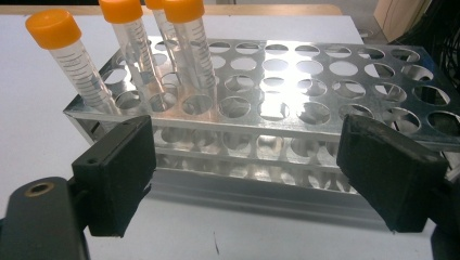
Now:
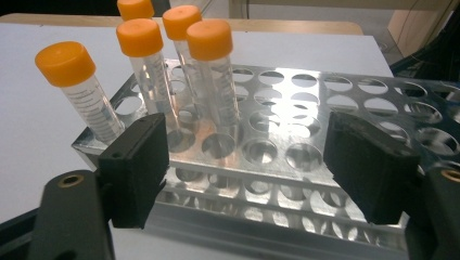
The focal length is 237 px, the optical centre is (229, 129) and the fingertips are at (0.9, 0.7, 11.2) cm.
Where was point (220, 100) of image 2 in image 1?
[199, 68]
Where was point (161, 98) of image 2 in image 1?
[145, 69]
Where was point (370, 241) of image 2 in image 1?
[343, 189]
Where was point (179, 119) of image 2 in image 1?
[162, 85]
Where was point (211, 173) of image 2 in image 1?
[193, 130]
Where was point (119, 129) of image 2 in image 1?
[107, 95]
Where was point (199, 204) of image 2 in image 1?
[187, 165]
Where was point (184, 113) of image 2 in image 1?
[167, 79]
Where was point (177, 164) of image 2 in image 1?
[160, 121]
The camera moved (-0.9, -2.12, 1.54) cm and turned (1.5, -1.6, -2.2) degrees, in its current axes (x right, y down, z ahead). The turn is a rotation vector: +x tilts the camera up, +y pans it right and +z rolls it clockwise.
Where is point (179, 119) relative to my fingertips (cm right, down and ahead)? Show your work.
Match in image 1: (162, 85)
Lens distortion: small
Corrected for the turn = (162, 85) rotated by (-1.5, 1.6, 2.2) degrees = (171, 89)
Shift in y = 89 − 119 = -30 px
Pixels from centre = 89 − 129 = -40 px
Depth = (focal length × move down − pixels from centre × move ahead) / shift = (237 × (-2.12) − (-40) × 1.54) / (-30) = (-502.44 − (-61.6)) / (-30) = -440.84 / (-30) = 14.7 cm
Right of the camera = (x − centre x) × depth / focal length = (179 − 229) × 14.7 / 237 = -3.1 cm
Down from the camera = (y − centre y) × depth / focal length = (119 − 129) × 14.7 / 237 = -0.6 cm
Offset = (right, down, depth) − fingertips = (-3.1, -0.6, 14.7) − (0.9, 0.7, 11.2) = (-4.0, -1.3, 3.5) cm
If I closed now, would that point be between the fingertips? no
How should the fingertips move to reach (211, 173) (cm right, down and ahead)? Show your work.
Match in image 1: (193, 130)
Lens distortion: small
Corrected for the turn = (193, 130) rotated by (-1.5, 1.6, 2.2) degrees = (200, 135)
Shift in y = 135 − 173 = -38 px
Pixels from centre = 135 − 129 = 6 px
Depth = (focal length × move down − pixels from centre × move ahead) / shift = (237 × (-2.12) − 6 × 1.54) / (-38) = (-502.44 − 9.24) / (-38) = -511.68 / (-38) = 13.5 cm
Right of the camera = (x − centre x) × depth / focal length = (211 − 229) × 13.5 / 237 = -1.0 cm
Down from the camera = (y − centre y) × depth / focal length = (173 − 129) × 13.5 / 237 = 2.5 cm
Offset = (right, down, depth) − fingertips = (-1.0, 2.5, 13.5) − (0.9, 0.7, 11.2) = (-1.9, 1.8, 2.3) cm
If I closed now, would that point be between the fingertips? no
